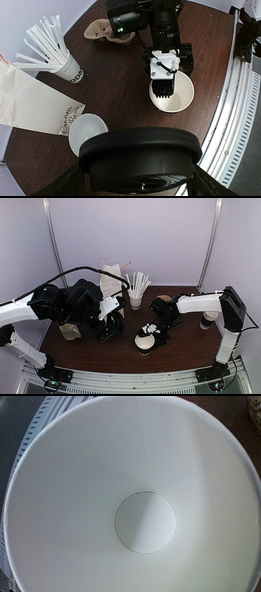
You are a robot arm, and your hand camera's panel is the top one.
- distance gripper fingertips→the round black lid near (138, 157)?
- Approx. 4.4 centimeters
